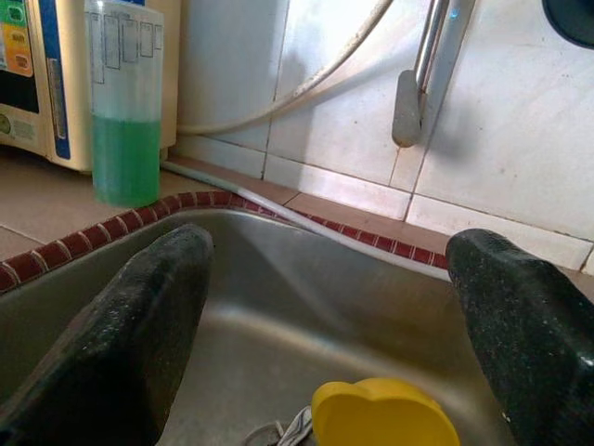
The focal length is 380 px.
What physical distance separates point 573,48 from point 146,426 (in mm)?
447

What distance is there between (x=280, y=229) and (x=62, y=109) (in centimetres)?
23.4

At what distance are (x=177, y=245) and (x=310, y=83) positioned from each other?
1.174 ft

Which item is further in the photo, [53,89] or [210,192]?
[210,192]

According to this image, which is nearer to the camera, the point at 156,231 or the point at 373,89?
the point at 156,231

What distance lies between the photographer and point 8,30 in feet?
1.076

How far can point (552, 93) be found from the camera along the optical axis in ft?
1.193

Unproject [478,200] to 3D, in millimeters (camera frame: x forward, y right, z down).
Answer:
(416, 203, -18)

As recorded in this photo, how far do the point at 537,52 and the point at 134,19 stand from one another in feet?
1.201

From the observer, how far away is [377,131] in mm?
428

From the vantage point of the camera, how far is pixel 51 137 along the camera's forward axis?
35.1 cm

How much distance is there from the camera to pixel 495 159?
0.398 metres

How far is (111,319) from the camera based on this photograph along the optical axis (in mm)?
60

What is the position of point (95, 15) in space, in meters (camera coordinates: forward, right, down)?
(0.290, -0.159, -0.157)

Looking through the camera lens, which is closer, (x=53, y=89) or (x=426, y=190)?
(x=53, y=89)

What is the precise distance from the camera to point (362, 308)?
0.398 meters

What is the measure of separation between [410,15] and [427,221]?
223mm

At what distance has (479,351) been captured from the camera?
0.277 ft

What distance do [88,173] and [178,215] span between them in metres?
0.106

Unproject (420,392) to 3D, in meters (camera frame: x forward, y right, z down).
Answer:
(0.294, 0.098, 0.140)

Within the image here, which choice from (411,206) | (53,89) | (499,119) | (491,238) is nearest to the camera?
(491,238)

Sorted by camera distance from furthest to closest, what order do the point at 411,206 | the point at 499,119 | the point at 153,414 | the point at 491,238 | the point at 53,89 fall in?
1. the point at 411,206
2. the point at 499,119
3. the point at 53,89
4. the point at 491,238
5. the point at 153,414

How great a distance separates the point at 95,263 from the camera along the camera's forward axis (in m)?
0.297
